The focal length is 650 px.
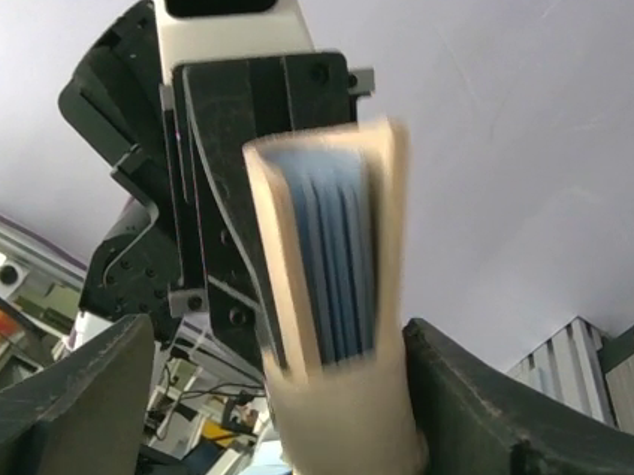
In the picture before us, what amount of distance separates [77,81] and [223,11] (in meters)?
0.10

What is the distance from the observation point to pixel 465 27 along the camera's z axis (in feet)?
1.85

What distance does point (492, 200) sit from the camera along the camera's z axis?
654 millimetres

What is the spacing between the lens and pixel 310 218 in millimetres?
114

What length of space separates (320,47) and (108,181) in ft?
0.93

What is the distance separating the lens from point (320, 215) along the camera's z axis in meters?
0.12

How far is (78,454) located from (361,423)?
0.05 metres

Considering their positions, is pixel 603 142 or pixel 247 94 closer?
pixel 247 94

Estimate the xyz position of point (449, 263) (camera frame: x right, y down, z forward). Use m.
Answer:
(0.142, 0.028, 0.706)

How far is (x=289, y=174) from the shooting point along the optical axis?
11.5 cm

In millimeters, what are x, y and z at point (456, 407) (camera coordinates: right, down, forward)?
(23, 28, 106)

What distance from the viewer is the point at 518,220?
2.171 feet

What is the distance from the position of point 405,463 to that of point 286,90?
136 mm

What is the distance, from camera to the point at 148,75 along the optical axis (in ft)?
0.97

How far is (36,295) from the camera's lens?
0.78 metres

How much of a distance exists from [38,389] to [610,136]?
60.0cm

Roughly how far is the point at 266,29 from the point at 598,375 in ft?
1.78

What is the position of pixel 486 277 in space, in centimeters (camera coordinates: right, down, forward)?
(18.2, 4.3, 70.8)

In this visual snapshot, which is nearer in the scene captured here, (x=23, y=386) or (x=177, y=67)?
(x=23, y=386)

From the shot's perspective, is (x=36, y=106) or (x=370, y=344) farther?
(x=36, y=106)

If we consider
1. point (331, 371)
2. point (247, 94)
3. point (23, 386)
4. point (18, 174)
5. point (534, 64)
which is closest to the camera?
point (23, 386)

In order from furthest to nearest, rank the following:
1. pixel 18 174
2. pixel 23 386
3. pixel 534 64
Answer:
pixel 18 174 > pixel 534 64 > pixel 23 386

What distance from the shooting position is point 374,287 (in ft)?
0.39
